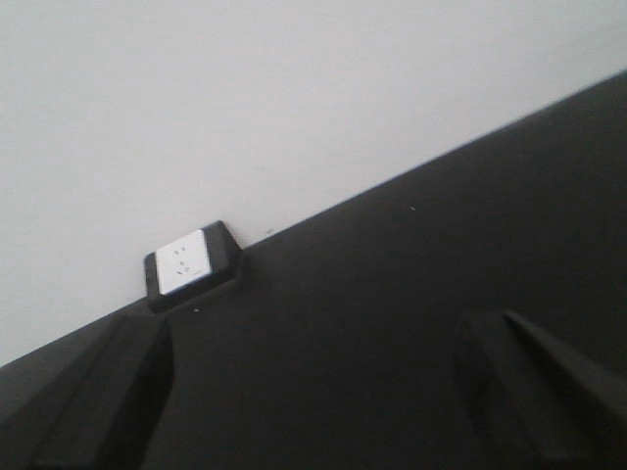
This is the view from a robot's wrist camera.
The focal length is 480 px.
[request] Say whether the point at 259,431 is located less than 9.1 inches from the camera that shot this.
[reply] no
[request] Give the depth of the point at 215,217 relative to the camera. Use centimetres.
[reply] 76.5 centimetres
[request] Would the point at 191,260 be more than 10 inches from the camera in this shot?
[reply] yes
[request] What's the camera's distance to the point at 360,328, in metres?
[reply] 0.496 metres
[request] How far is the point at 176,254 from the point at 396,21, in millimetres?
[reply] 466 millimetres
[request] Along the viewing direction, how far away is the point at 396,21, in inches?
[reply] 25.8 inches
